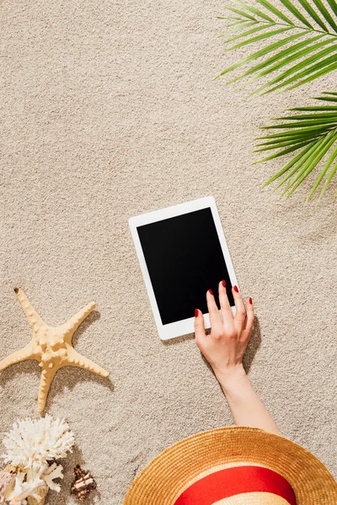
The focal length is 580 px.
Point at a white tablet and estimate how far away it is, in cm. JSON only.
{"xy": [183, 263], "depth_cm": 111.6}
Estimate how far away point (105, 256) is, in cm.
114.3
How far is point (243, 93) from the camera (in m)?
1.146
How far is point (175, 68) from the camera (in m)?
1.145
